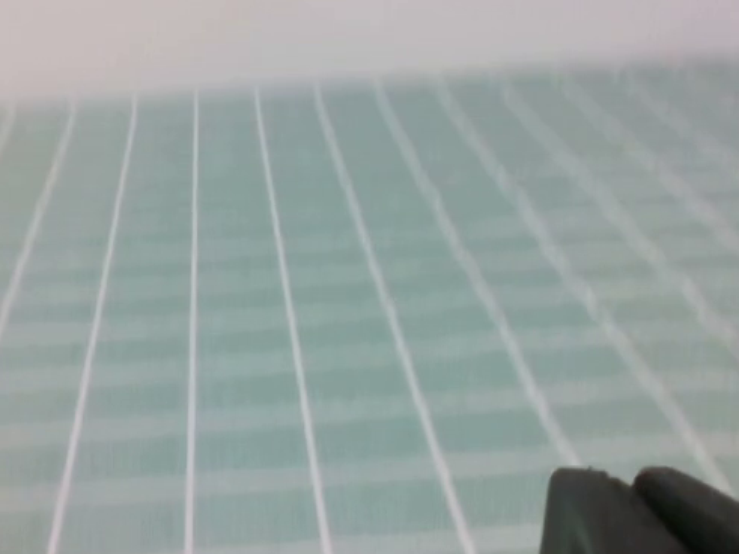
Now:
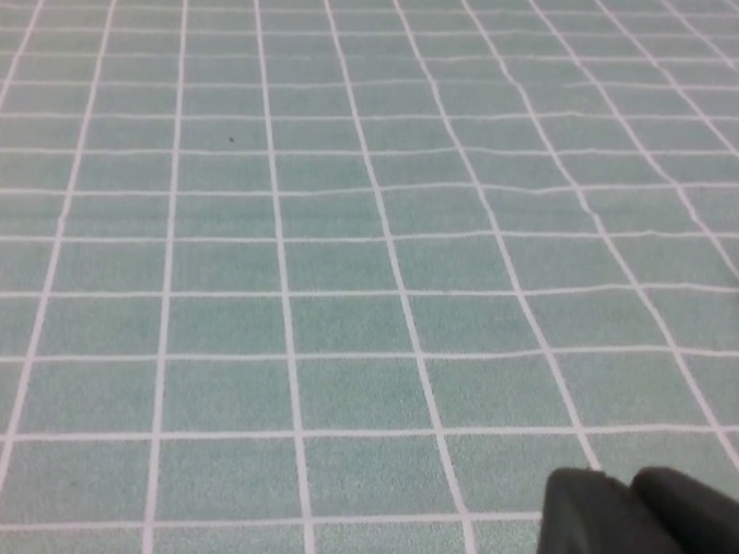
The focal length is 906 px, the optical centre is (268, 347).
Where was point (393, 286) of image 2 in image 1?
[411, 400]
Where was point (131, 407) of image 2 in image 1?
[164, 541]
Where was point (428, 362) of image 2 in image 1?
[450, 475]
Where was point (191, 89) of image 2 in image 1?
[206, 219]
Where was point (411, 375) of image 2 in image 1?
[435, 490]
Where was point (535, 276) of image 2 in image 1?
[549, 380]
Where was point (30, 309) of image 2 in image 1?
[63, 448]
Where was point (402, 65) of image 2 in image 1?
[405, 180]
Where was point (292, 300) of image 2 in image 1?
[314, 421]
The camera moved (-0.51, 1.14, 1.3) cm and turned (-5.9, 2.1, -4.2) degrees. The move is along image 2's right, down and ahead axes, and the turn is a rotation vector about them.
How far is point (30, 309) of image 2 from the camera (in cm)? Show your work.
Match in image 1: (63, 448)
Lens distortion: small
Without the rotation = (63, 448) rotated by (5.9, -2.1, 4.2) degrees = (25, 338)
Shift in y = 338 - 309 = 29 px
Pixels from centre = 338 - 347 = -9 px
Depth = (focal length * move down - pixels from centre * move ahead) / shift = (906 * 1.14 - (-9) * 1.3) / 29 = (1032.84 - (-11.7)) / 29 = 1044.54 / 29 = 36.0 cm
